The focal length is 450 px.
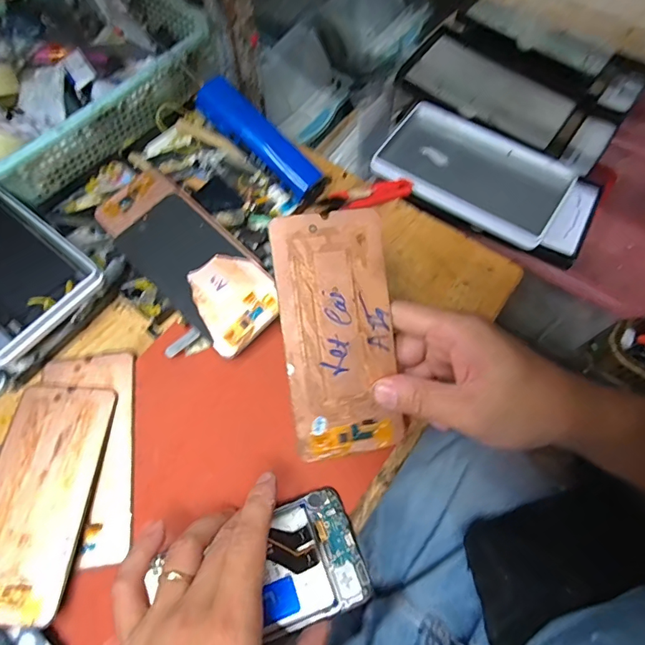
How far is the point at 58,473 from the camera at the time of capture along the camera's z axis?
0.315 metres

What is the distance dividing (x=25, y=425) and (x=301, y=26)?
579 mm

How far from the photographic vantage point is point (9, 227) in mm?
375

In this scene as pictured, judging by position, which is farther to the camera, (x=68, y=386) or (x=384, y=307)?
(x=68, y=386)

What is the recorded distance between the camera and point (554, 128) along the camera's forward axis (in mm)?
469

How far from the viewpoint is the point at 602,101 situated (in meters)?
0.488

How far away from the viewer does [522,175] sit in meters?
0.457

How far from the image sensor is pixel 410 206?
434 millimetres

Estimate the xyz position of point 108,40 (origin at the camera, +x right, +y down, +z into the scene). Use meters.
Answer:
(-0.216, -0.284, 0.457)

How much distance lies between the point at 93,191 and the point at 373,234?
0.299 meters

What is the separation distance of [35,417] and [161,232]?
0.171 metres

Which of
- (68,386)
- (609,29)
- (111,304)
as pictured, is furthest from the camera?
(111,304)

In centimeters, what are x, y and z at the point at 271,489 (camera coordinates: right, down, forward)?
(-3.1, 10.1, 27.4)

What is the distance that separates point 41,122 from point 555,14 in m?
0.407

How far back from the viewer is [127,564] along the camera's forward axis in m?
0.254

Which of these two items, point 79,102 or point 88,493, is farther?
point 79,102

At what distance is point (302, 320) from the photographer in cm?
27.6

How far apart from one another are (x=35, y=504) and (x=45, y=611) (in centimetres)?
6.5

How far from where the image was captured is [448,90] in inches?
18.98

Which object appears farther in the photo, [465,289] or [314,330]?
[465,289]

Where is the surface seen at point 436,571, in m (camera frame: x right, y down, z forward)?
(0.113, 0.246, 0.449)

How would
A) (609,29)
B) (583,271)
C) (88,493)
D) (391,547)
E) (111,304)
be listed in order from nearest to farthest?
(609,29) < (88,493) < (111,304) < (583,271) < (391,547)

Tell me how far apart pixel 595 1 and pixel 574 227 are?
0.731 ft
